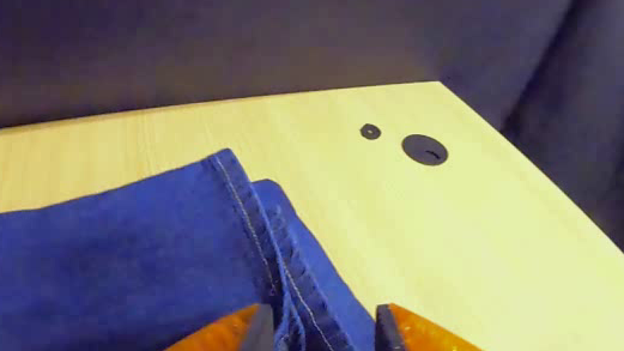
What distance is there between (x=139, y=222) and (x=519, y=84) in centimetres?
61.2

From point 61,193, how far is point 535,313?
0.414m

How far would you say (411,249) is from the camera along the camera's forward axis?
0.301m

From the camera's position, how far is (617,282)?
29.7cm

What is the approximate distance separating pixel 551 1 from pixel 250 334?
0.592 meters

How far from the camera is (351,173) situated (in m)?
0.351

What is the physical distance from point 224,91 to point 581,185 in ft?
2.117

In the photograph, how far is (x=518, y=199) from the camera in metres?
0.367

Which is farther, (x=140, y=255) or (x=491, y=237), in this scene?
(x=491, y=237)

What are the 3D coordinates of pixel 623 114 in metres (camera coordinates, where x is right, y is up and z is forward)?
(0.520, 0.101, 0.478)

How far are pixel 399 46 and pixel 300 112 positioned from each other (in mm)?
143

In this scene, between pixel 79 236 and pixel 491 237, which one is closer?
pixel 79 236

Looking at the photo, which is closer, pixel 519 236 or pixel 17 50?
pixel 17 50

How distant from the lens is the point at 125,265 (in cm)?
23.5

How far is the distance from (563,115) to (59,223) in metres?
0.728

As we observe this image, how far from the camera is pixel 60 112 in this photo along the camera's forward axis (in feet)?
1.016

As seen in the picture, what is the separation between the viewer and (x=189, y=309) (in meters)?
0.224

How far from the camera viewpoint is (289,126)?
0.383m

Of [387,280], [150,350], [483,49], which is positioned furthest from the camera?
[483,49]

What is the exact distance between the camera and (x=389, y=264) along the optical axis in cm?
28.7

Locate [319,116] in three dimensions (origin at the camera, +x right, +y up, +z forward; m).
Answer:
(0.007, 0.070, 0.401)

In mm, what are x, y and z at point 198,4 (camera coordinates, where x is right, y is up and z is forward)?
(-91, 150, 264)

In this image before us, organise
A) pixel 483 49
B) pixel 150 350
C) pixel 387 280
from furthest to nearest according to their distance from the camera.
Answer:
pixel 483 49, pixel 387 280, pixel 150 350
